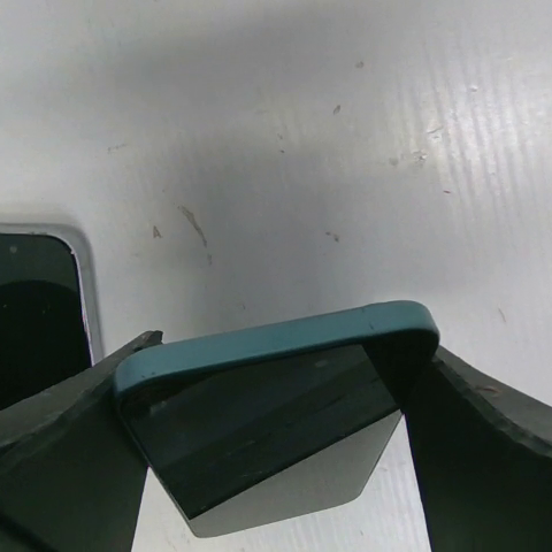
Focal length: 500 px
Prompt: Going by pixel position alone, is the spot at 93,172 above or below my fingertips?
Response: Above

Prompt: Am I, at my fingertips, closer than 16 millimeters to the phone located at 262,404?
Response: No

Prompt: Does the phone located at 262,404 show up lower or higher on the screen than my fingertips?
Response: Lower

